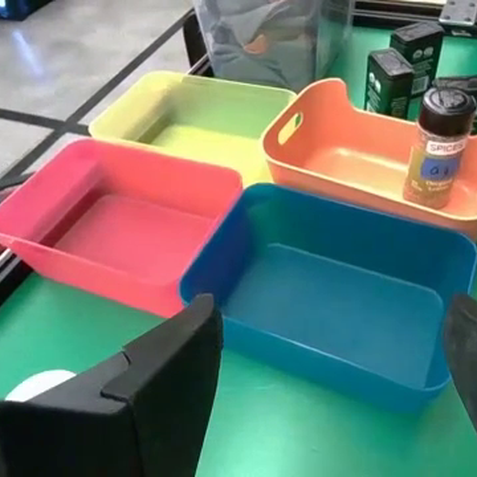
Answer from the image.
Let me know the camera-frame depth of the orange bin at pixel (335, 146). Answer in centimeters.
The camera sees the orange bin at pixel (335, 146) at a depth of 47.9 centimeters.
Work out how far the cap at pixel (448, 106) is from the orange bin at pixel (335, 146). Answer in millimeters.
The orange bin at pixel (335, 146) lies at a distance from the cap at pixel (448, 106) of about 155 millimeters.
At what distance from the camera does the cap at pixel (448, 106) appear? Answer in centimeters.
Along the camera's viewing axis, the cap at pixel (448, 106) is 34.3 centimeters out.
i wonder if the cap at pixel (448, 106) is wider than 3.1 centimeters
yes
